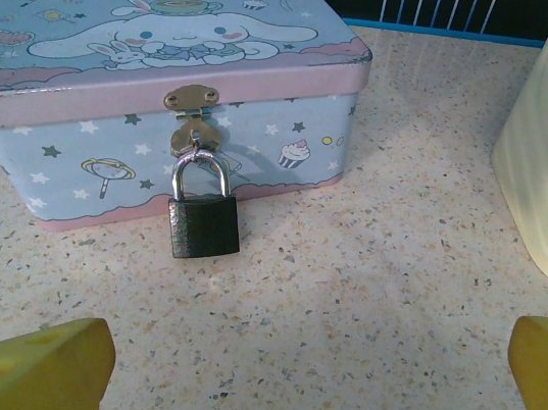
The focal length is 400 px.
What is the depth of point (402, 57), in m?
0.35
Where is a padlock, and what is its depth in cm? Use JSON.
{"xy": [202, 219], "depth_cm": 18.8}
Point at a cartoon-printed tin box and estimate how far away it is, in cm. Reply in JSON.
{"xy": [86, 61], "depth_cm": 16.4}
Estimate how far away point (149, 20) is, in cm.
19.6
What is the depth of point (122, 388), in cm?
15.4
